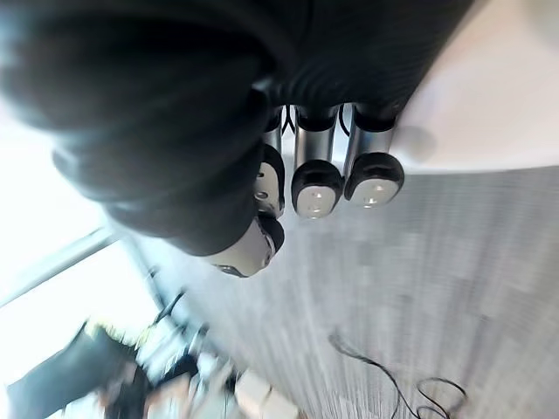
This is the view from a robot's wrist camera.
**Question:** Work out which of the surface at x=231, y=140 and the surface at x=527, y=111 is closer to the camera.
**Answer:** The surface at x=231, y=140

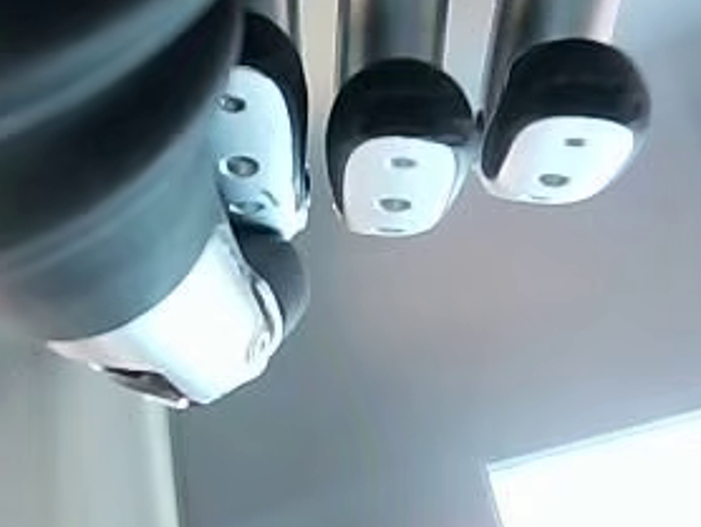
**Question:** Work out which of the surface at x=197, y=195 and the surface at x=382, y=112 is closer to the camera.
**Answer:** The surface at x=197, y=195

